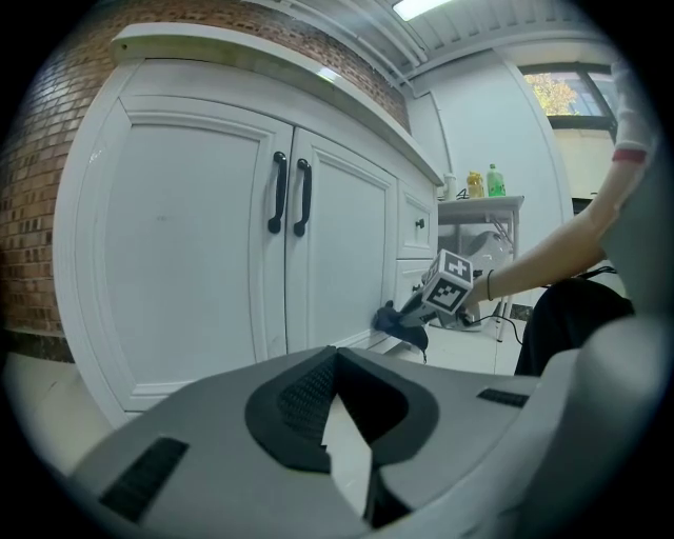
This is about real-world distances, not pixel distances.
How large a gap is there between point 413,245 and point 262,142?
0.475 m

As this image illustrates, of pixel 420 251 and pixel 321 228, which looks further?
pixel 420 251

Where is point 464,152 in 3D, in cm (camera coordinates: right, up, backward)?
(129.5, 114.5, -111.0)

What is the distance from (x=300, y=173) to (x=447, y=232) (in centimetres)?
153.1

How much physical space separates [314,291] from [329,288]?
32 mm

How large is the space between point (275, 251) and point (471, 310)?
1.230ft

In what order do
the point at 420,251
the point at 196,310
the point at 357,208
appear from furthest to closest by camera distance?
the point at 420,251 → the point at 357,208 → the point at 196,310

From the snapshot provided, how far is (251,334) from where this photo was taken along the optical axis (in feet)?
0.689

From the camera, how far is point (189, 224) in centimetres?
15.0

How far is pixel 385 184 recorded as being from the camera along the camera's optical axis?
36.5 cm

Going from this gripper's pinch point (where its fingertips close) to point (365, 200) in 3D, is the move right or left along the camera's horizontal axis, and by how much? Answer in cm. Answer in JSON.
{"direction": "right", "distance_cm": 6.0}

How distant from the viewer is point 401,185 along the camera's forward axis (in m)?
0.412

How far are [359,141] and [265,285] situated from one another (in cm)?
35.4

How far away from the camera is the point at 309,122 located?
0.222 m

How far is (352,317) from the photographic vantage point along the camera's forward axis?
13.27 inches

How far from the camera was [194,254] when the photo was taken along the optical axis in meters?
0.158

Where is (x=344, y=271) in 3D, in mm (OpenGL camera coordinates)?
(19, -9, -311)

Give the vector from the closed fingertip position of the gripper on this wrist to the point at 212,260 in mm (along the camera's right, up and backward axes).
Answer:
(-164, 61, -63)

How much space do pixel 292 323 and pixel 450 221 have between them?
1.336 metres

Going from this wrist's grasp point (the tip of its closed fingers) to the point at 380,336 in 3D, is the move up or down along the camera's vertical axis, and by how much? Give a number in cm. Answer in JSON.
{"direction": "down", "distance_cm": 14.2}

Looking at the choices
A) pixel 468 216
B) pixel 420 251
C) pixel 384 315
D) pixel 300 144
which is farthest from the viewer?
pixel 468 216

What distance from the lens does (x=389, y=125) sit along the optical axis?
1.000 ft

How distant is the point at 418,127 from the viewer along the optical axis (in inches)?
55.09

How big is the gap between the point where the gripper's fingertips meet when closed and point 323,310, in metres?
0.183

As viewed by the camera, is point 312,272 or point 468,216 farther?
point 468,216

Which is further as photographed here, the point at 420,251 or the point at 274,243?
the point at 420,251

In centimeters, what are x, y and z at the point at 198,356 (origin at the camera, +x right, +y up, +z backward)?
(-18.8, -12.4, -16.1)
